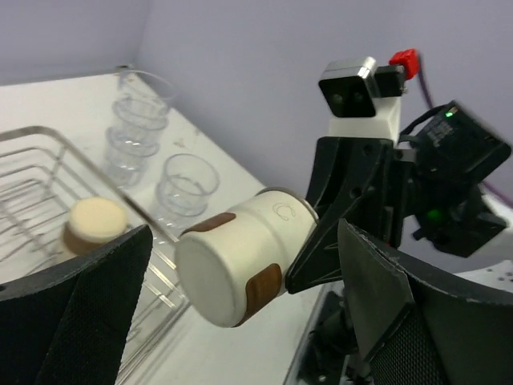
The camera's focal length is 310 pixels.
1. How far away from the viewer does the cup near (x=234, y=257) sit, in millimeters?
About 180 millimeters.
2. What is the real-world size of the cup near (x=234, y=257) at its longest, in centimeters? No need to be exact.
Looks like 10 centimeters.
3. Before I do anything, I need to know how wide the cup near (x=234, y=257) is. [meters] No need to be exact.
About 0.07 meters, judging by the image.
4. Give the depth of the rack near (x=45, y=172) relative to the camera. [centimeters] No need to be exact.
Roughly 48 centimeters from the viewpoint.
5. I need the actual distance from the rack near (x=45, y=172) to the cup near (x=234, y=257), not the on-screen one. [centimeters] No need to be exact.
About 45 centimeters.
